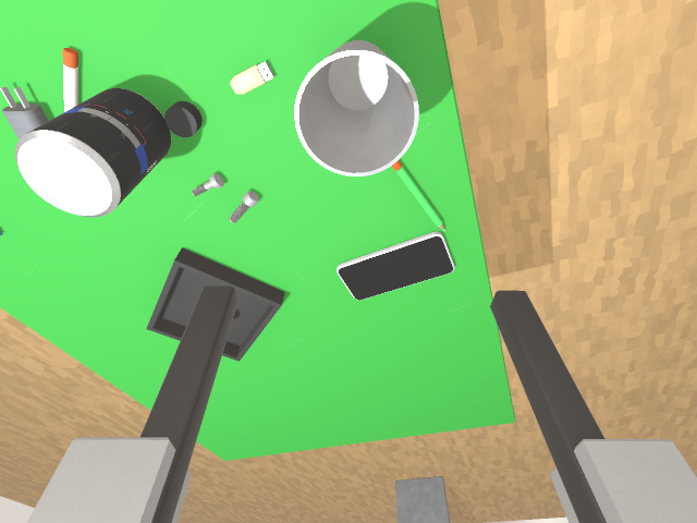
> What is the depth value of the cup at <356, 111>? (in m)
The camera depth at the cup at <356, 111> is 0.340 m.
> How much larger is the depth of the phone at <396, 266> than that of the bolt at <246, 203>? (in m)
From the viewpoint, the phone at <396, 266> is farther than the bolt at <246, 203> by approximately 0.063 m.
> what is distance of the can at <94, 151> to the camera
(in m)
The picture puts the can at <94, 151> at a depth of 0.268 m.
